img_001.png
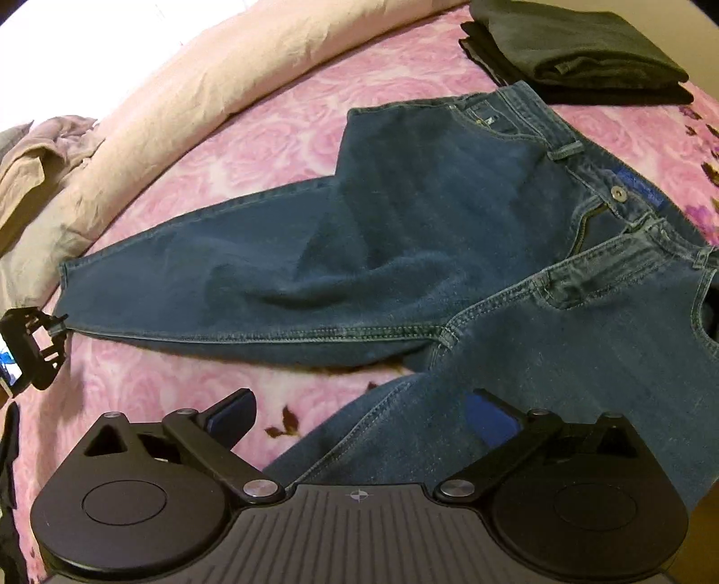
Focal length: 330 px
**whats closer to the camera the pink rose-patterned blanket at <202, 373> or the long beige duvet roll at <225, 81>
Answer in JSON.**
{"value": "pink rose-patterned blanket"}

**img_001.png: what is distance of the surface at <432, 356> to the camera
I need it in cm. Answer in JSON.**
{"value_cm": 20.8}

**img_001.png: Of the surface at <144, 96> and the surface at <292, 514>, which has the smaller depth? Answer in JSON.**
{"value": "surface at <292, 514>"}

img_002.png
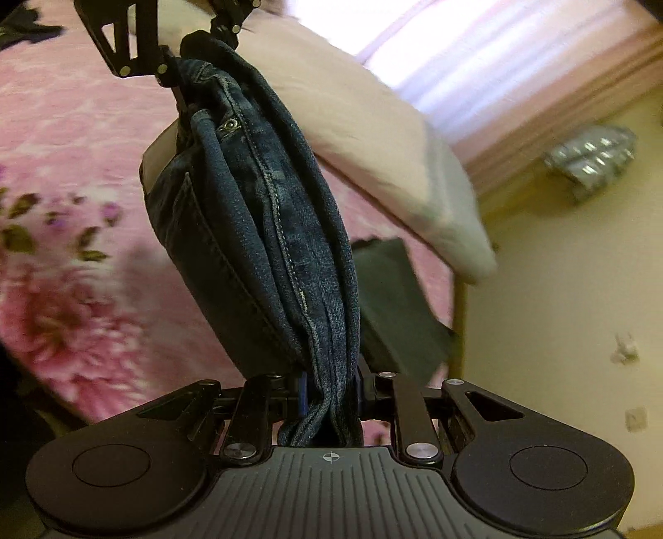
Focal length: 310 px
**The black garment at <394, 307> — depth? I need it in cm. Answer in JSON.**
{"value_cm": 61.5}

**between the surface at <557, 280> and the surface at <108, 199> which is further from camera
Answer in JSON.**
{"value": "surface at <557, 280>"}

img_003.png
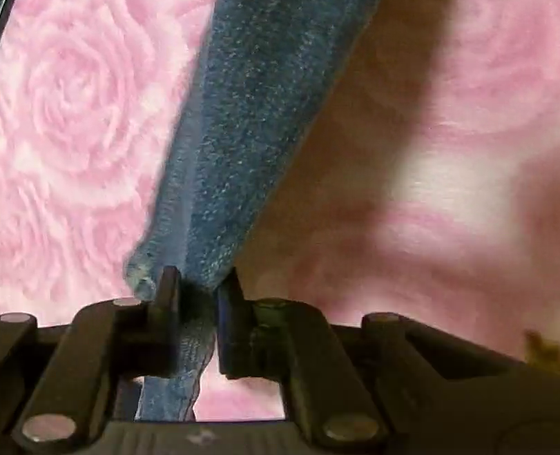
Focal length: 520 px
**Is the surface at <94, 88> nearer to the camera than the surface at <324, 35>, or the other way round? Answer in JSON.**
{"value": "surface at <324, 35>"}

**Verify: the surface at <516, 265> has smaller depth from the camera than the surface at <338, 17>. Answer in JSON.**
{"value": false}

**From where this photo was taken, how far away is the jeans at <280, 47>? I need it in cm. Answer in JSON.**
{"value_cm": 14.1}

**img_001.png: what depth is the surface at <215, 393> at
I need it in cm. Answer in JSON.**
{"value_cm": 25.6}

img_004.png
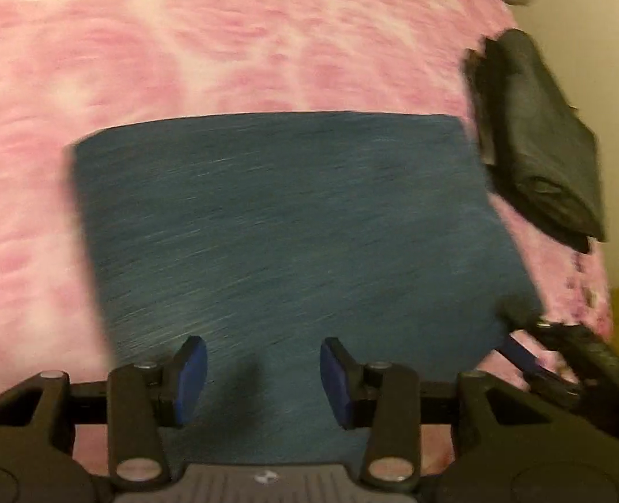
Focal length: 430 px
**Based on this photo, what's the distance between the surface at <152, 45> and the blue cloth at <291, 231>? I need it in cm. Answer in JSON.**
{"value_cm": 16.1}

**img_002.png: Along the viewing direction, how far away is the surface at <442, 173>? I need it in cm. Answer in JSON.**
{"value_cm": 102.3}

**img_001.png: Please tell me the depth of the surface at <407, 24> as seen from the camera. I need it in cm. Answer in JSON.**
{"value_cm": 47.4}

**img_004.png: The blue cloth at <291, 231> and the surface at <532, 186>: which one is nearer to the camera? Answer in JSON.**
{"value": "blue cloth at <291, 231>"}

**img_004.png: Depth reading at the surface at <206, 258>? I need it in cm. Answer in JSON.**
{"value_cm": 21.8}

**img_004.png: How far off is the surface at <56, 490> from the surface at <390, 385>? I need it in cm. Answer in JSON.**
{"value_cm": 7.3}

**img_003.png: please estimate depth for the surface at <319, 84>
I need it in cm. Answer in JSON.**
{"value_cm": 14.8}

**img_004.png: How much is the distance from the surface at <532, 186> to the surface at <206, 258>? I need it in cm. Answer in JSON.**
{"value_cm": 41.5}

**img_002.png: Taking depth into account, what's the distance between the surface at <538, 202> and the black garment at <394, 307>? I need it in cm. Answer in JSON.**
{"value_cm": 159.2}

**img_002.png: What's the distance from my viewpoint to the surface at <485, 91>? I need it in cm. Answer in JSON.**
{"value_cm": 127.5}

